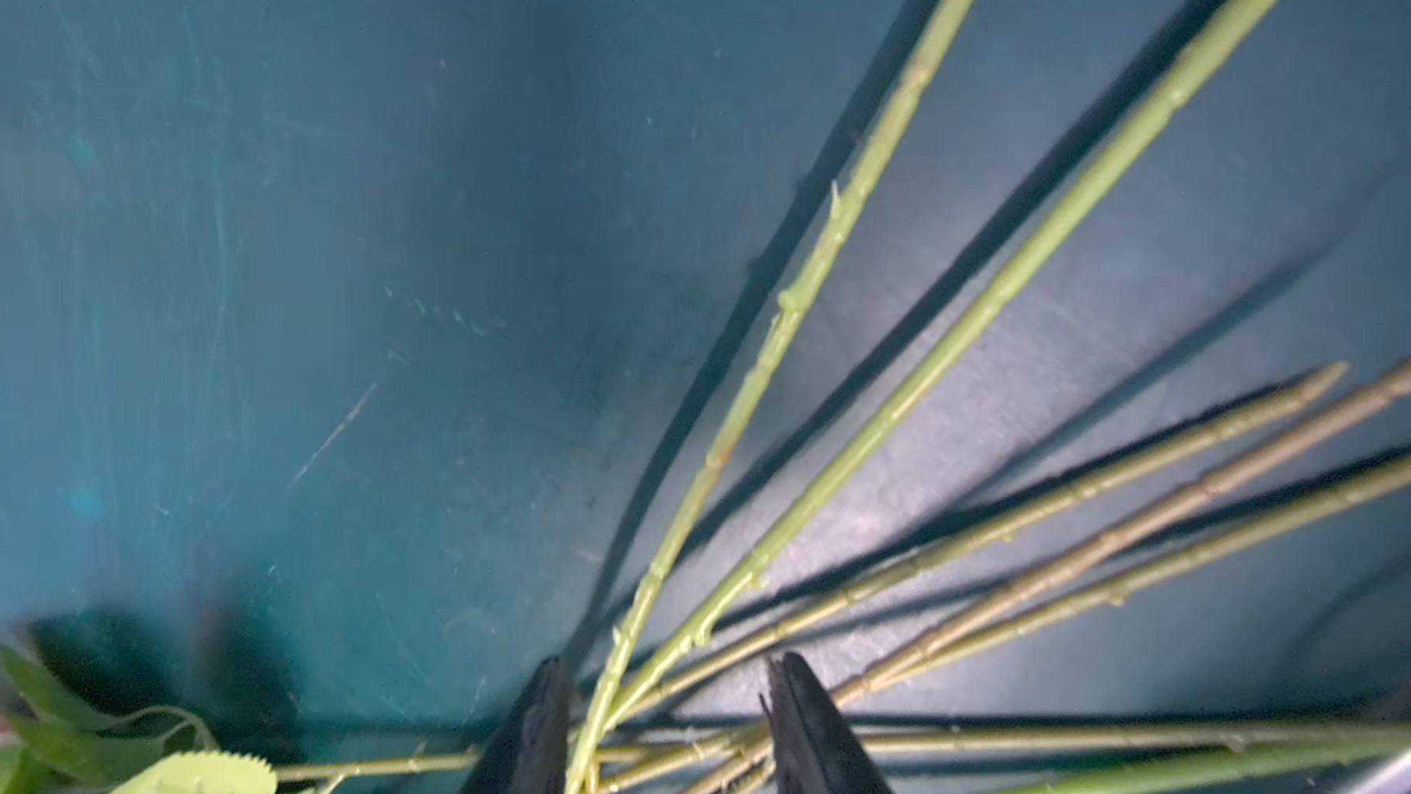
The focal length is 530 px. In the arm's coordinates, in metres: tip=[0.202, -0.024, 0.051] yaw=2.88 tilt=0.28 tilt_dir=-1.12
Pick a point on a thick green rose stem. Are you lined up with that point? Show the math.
Thick green rose stem: pixel (850, 199)
Spot straight below the gripper: (710, 562)
Error right in the image ≈ 0.027 m
Error up in the image ≈ 0.083 m
Image right, in the arm's axes = (cos(yaw), sin(yaw)) = (cos(2.88), sin(2.88)) = (-0.966, 0.259)
Image up, in the arm's axes = (-sin(yaw), cos(yaw)) = (-0.259, -0.966)
Move = error right × image right + error up × image up = 0.027 × (-0.966, 0.259) + 0.083 × (-0.259, -0.966) = (-0.048, -0.073) m
Target = tip + move = (0.202, -0.024) + (-0.048, -0.073) = (0.154, -0.097) m
Distance to move = √((-0.048)² + (-0.073)²) = 0.087 m
Lined up (within 0.02 m)? 0.087 ≥ 0.02, so no
